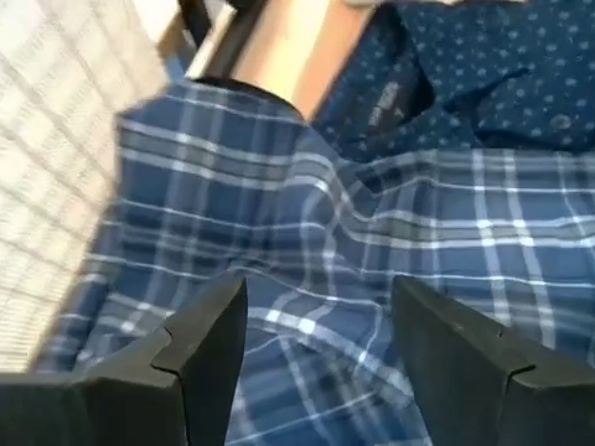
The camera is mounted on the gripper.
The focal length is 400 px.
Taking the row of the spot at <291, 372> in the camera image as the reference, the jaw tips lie above it.
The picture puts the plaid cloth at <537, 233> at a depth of 224 millimetres.
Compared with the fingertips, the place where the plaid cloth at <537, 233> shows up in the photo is higher.
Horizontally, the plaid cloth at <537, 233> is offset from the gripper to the right.
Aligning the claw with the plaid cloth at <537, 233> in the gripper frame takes 130 millimetres to the right and 25 millimetres down.
